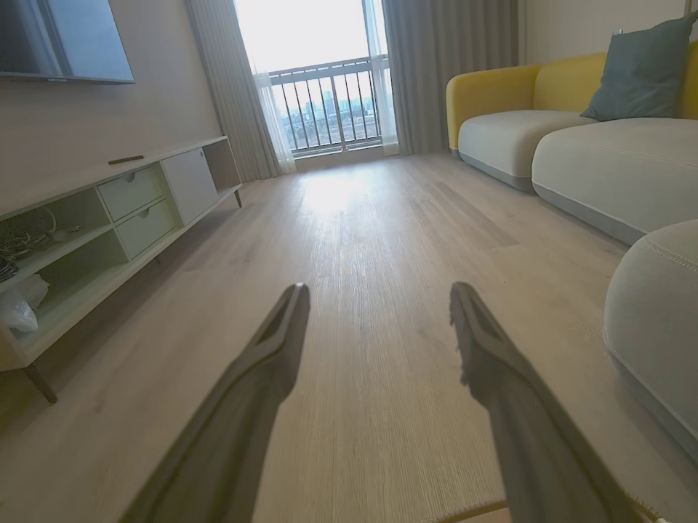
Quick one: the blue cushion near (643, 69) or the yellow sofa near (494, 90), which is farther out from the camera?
The yellow sofa.

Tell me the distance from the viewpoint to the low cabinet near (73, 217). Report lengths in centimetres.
About 128.0 centimetres.

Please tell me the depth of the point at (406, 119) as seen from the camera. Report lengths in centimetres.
About 343.4 centimetres.

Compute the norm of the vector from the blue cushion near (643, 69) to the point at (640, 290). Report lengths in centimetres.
About 146.0 centimetres.

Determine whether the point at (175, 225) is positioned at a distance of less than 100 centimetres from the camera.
No.

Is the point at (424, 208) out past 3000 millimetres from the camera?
No.

